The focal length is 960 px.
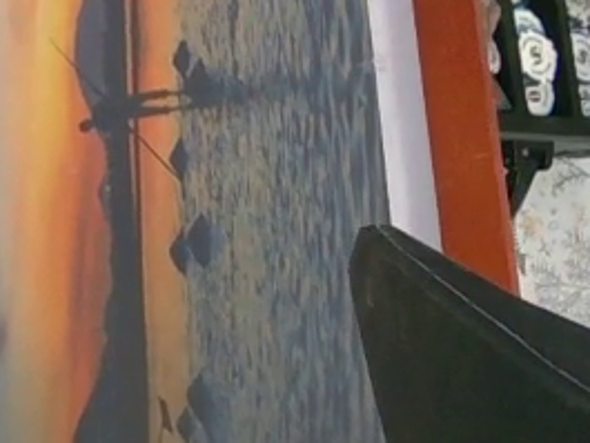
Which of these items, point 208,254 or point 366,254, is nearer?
point 366,254

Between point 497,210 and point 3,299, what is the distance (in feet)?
0.66

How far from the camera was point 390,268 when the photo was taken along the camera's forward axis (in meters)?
0.14

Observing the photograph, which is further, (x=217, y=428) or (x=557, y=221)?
(x=557, y=221)

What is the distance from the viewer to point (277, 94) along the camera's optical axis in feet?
1.20

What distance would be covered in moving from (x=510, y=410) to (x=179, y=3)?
31.2 centimetres

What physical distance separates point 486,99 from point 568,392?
0.865 ft

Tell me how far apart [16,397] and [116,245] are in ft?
0.25

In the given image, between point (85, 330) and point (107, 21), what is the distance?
5.09 inches

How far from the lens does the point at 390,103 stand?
350mm

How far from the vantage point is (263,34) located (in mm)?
370

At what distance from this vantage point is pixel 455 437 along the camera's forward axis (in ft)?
0.38

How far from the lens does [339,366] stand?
345 mm

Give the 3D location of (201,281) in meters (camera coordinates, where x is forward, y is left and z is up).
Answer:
(0.366, 0.037, -0.022)

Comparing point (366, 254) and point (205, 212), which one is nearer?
point (366, 254)

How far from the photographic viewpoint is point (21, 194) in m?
0.40

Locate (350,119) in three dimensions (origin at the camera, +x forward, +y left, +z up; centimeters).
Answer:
(35.4, -1.9, 3.8)

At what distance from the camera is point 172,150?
37.7 cm

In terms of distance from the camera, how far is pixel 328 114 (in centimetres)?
35.7

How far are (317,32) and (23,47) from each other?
134 millimetres

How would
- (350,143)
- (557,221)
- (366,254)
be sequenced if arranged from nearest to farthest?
(366,254), (350,143), (557,221)

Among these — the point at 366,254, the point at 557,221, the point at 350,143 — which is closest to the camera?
the point at 366,254

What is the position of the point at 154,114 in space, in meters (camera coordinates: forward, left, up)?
(0.382, 0.057, 0.043)
